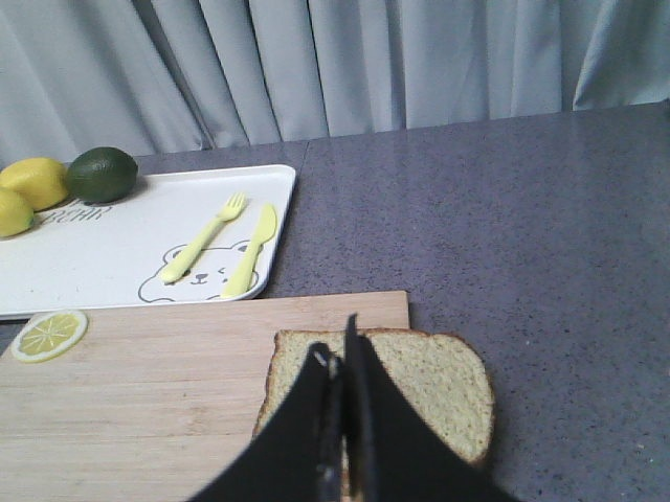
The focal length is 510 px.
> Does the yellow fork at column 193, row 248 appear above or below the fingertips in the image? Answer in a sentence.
In the image, the yellow fork at column 193, row 248 is above the fingertips.
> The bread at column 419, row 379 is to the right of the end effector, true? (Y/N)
Y
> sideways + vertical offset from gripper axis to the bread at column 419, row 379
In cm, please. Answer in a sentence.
The in-plane displacement from the gripper axis to the bread at column 419, row 379 amounts to 5.0 cm right and 12.4 cm down.
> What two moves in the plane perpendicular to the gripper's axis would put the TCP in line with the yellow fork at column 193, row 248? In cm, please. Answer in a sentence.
The in-plane displacement from the gripper axis to the yellow fork at column 193, row 248 amounts to 14.6 cm left and 12.1 cm down.
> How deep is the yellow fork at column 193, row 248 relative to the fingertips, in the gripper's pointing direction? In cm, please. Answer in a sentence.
Along the tool axis, the yellow fork at column 193, row 248 sits beyond the tool tip by 38.7 cm.
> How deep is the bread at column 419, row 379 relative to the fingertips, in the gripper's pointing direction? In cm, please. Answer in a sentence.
The along-axis distance from the fingertips to the bread at column 419, row 379 works out to 17.4 cm.
